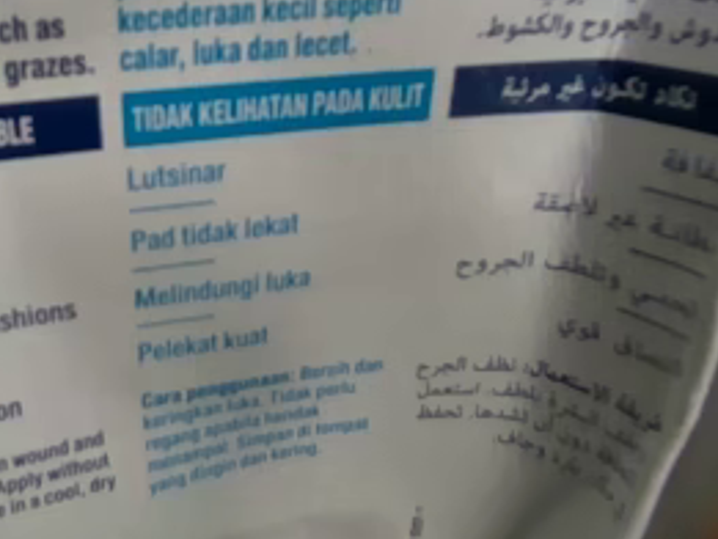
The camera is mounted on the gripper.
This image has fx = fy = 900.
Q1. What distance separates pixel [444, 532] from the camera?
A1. 8.3 cm

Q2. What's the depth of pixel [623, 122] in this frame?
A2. 7.0 cm

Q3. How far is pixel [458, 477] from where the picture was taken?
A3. 8.1 cm

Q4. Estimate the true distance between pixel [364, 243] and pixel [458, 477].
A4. 2.5 cm

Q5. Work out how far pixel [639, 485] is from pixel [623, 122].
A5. 2.9 cm

